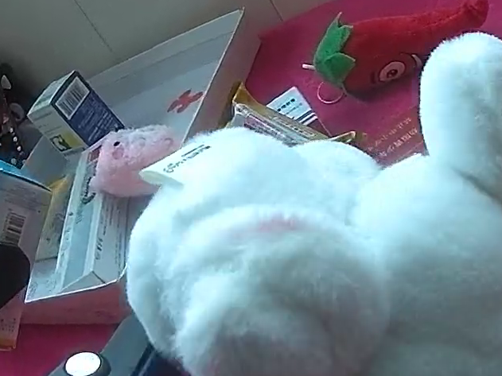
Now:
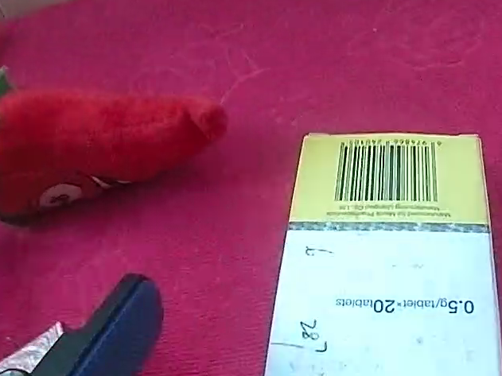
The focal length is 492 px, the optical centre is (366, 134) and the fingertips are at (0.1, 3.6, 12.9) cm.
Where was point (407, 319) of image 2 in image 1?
out of view
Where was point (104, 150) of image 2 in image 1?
[421, 35]
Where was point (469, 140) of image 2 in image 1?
out of view
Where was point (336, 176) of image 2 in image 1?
out of view
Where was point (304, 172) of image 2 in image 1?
out of view
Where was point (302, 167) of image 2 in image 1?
out of view
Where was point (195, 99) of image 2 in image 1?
out of view
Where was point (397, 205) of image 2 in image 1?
out of view
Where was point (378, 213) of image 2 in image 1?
out of view
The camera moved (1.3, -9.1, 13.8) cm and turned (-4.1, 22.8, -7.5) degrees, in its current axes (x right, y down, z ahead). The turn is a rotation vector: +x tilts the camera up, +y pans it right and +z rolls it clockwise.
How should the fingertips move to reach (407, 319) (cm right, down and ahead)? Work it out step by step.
Same point in image 1: out of view, so can't triangulate
Estimated depth ≈ 11.4 cm
Right of the camera ≈ 1.0 cm
Down from the camera ≈ 4.5 cm
From the fingertips = (right, down, depth) - fingertips = (1.0, 4.5, 11.4) - (0.1, 3.6, 12.9) = (0.9, 0.9, -1.5) cm
Would closing now pinch that exact spot? yes
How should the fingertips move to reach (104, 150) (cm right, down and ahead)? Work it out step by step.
Same point in image 1: (421, 35)
Lens distortion: significant, but it mostly cancels in the depth
With the camera's turn undone = (421, 35) rotated by (4.1, -22.8, 7.5) degrees = (237, -11)
Disparity in y = -11 - 150 = -161 px
Pixels from centre = -11 - 134 = -145 px
Depth = (focal length × move down - pixels from centre × move ahead) / disparity = (492 × (-9.1) - (-145) × 13.8) / (-161) = (-4477.2 - (-2001)) / (-161) = -2476.2 / (-161) = 15.4 cm
Right of the camera ≈ -9.1 cm
Down from the camera ≈ 0.6 cm
From the fingertips = (right, down, depth) - fingertips = (-9.1, 0.6, 15.4) - (0.1, 3.6, 12.9) = (-9.2, -3.0, 2.5) cm
Would closing now pinch that exact spot? no
